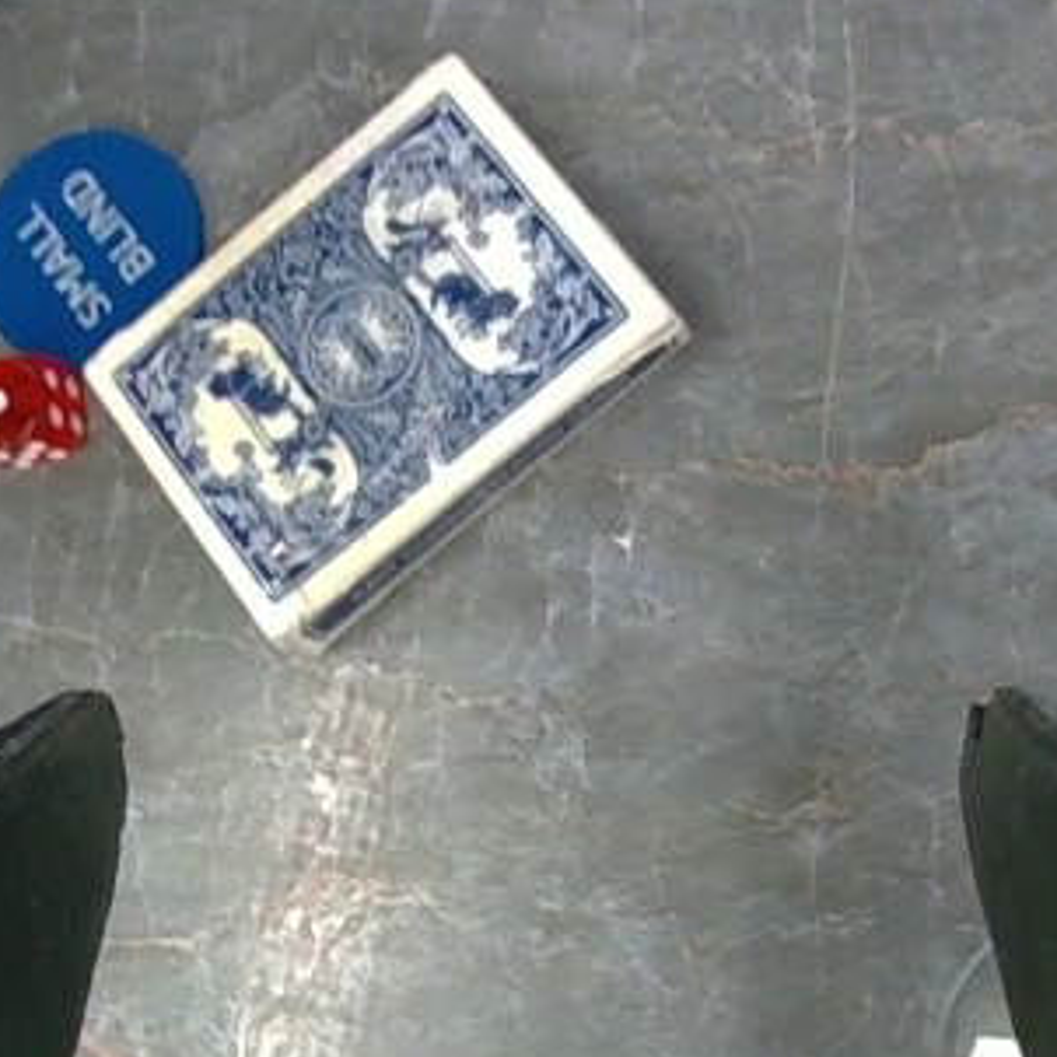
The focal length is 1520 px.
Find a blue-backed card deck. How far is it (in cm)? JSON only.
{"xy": [425, 316], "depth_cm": 26.4}
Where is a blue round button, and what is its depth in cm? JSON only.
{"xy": [96, 211], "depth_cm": 29.7}
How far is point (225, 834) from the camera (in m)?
0.279
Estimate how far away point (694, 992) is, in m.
0.258
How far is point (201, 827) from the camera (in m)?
0.280
